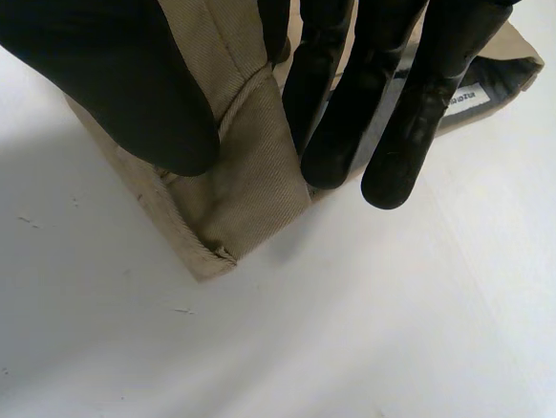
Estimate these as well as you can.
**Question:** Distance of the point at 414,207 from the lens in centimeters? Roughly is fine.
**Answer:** 22 cm

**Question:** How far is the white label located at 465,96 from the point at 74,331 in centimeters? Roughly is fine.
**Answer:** 27 cm

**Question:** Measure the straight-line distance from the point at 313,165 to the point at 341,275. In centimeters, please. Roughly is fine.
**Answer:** 8 cm

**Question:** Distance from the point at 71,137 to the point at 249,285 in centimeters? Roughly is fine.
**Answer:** 9 cm

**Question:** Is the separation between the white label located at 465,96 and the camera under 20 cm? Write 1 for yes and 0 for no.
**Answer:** 0

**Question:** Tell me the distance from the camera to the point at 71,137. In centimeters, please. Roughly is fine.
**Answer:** 14 cm

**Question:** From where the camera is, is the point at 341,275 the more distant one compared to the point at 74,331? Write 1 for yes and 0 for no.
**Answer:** 1

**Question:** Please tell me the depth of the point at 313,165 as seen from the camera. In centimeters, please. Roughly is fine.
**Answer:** 12 cm

